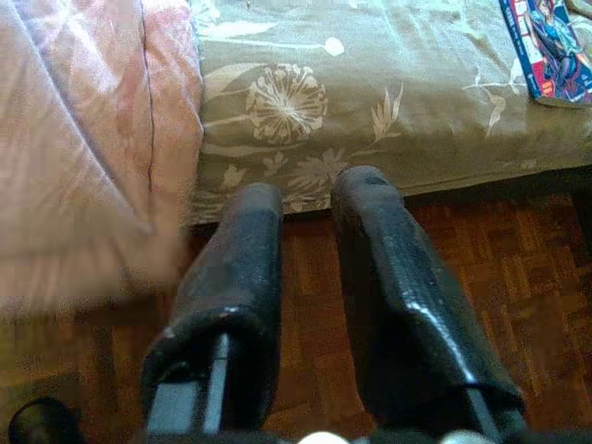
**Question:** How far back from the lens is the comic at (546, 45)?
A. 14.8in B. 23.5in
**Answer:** B

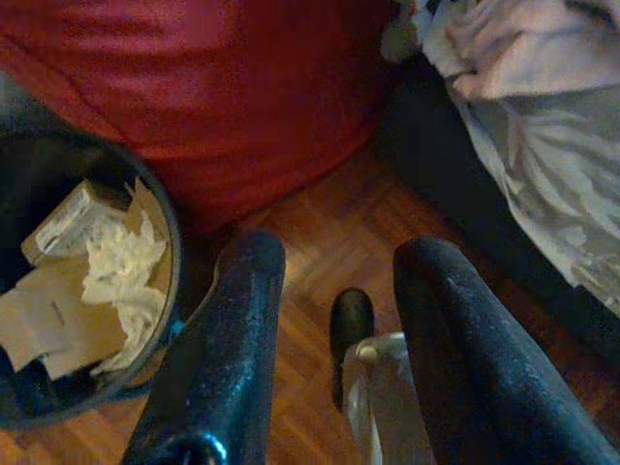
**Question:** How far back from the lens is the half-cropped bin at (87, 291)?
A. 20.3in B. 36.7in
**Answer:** A

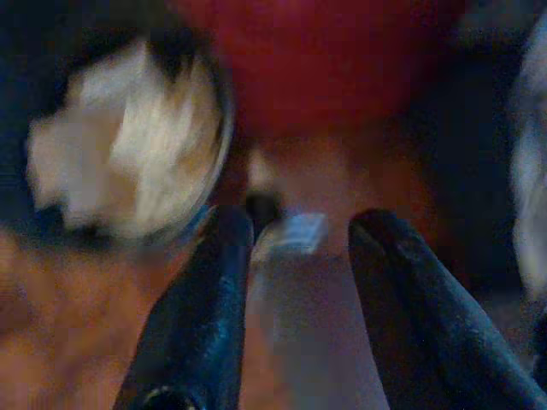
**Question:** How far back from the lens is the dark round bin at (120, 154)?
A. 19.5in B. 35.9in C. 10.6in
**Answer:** A

